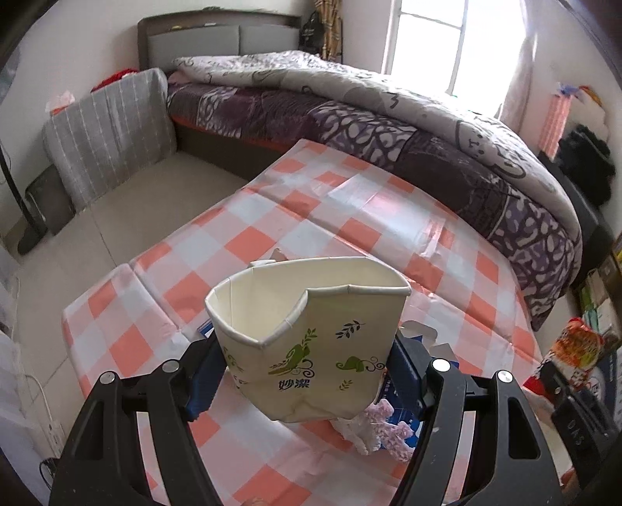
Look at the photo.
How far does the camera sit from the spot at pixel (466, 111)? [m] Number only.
0.842
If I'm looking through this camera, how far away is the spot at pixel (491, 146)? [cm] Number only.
40.0
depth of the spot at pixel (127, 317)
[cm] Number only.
24.4
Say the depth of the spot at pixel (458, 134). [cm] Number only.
43.6
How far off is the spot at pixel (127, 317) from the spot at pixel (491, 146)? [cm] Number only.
78.3
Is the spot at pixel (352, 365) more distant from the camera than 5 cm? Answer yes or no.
yes
